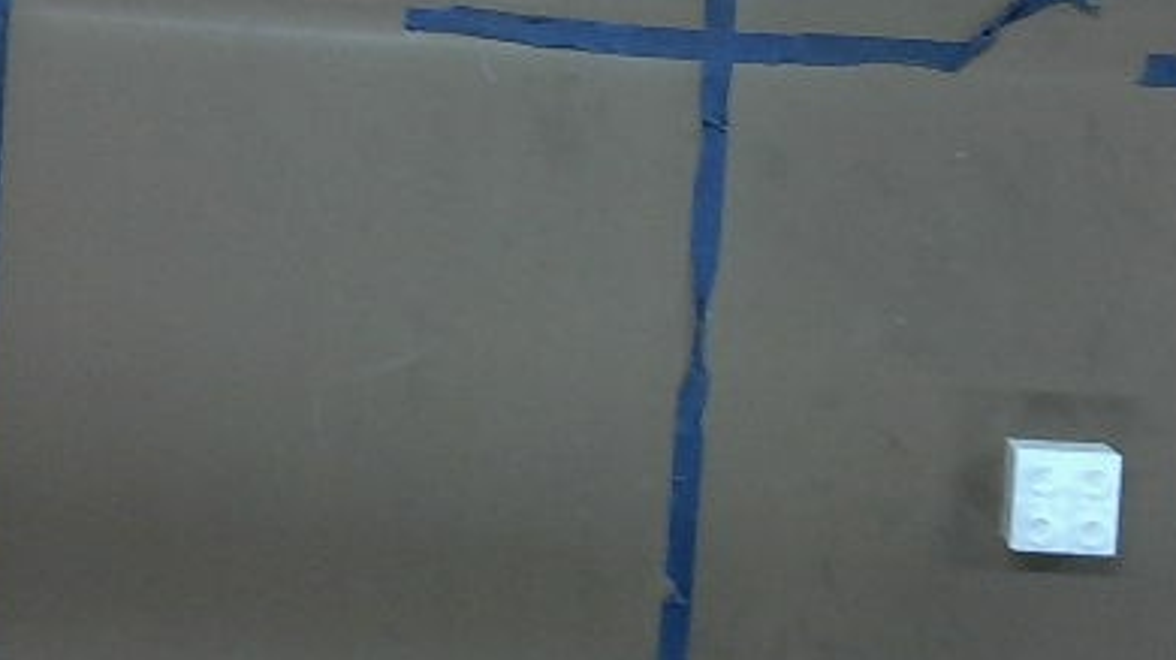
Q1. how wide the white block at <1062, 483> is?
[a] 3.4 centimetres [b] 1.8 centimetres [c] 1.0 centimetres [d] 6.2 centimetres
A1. [a] 3.4 centimetres

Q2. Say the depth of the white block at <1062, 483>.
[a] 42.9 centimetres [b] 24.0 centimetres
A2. [a] 42.9 centimetres

